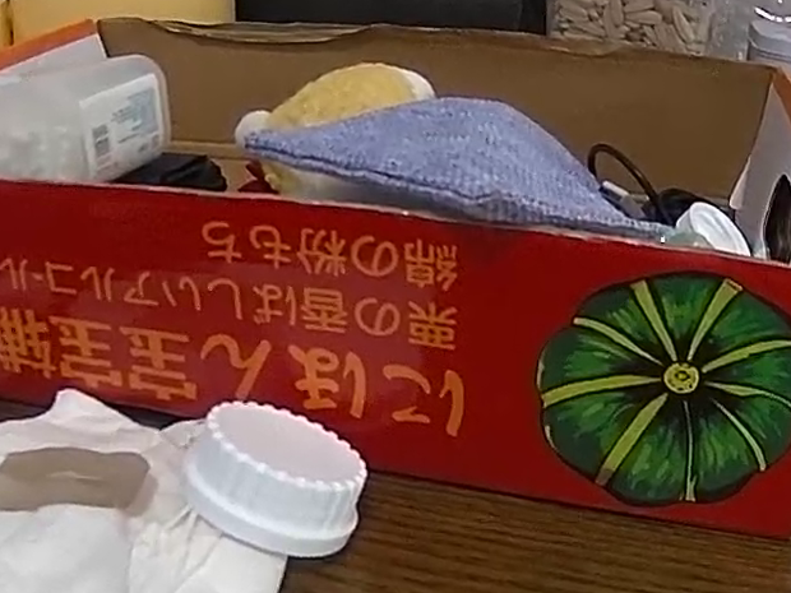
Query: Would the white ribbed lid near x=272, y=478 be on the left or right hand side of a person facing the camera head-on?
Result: right
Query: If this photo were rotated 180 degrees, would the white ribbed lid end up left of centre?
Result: no
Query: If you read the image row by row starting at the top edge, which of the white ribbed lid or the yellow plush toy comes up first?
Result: the yellow plush toy
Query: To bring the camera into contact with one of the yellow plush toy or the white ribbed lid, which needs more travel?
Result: the yellow plush toy
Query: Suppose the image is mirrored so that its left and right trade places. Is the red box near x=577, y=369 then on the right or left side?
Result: left
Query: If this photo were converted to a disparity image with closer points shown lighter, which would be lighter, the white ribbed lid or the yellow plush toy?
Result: the white ribbed lid
